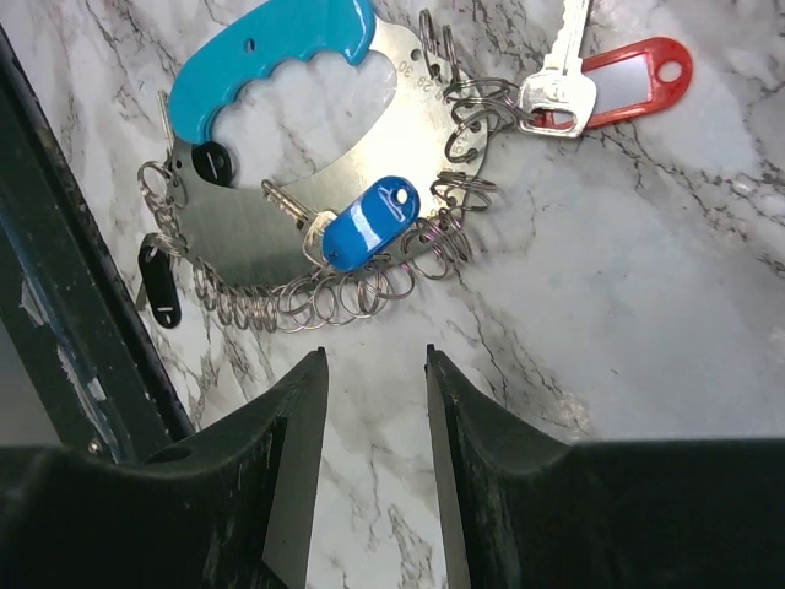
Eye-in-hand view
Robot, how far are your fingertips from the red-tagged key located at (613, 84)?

11.8 centimeters

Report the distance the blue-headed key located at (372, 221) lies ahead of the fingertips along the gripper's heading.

7.0 centimeters

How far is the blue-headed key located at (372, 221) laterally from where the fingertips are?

0.3 centimeters left

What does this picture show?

A robot gripper's two dark fingers point toward a curved metal key holder with a blue handle, many small rings and several tagged keys, lying on a marble-patterned surface.

